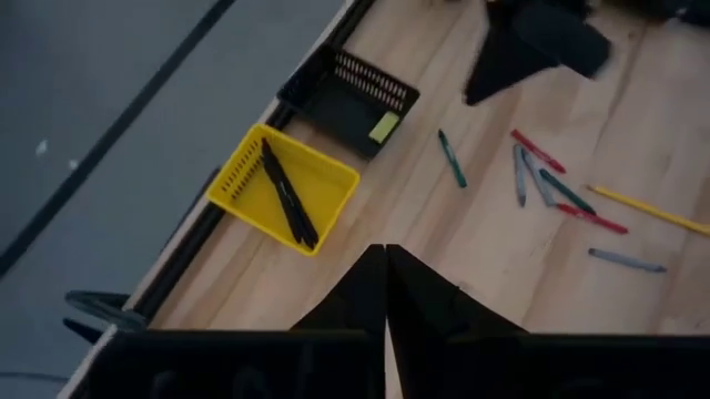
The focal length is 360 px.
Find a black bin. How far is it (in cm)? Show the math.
Position in the image: (350, 100)
Edge pixels: (304, 67), (395, 128)
Apparent size = √((395 − 304)² + (128 − 67)²) = 110 px
Actual size ≈ 15.0 cm
Distance = focal length × actual size ÷ apparent size = 360 × 15.0 ÷ 110 = 49.1 cm
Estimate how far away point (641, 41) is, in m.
0.530
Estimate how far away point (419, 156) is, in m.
0.484
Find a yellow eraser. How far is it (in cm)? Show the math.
Position in the image: (384, 126)
Edge pixels: (374, 139), (394, 113)
Apparent size = √((394 − 374)² + (139 − 113)²) = 33 px
Actual size ≈ 4.6 cm
Distance = focal length × actual size ÷ apparent size = 360 × 4.6 ÷ 33 = 50.2 cm
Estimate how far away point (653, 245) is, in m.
0.437
